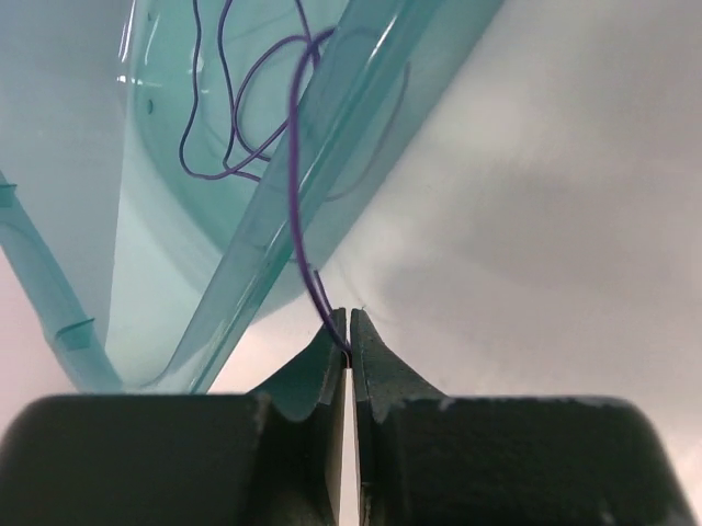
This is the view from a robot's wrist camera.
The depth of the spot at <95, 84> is 11.9 inches.
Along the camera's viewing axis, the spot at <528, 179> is 5.5 inches out.
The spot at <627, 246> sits 4.9 inches from the camera.
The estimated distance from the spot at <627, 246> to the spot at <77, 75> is 13.9 inches.
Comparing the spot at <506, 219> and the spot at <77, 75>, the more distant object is the spot at <77, 75>.
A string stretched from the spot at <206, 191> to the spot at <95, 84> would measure 5.7 inches.
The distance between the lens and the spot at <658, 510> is 1.1 inches.
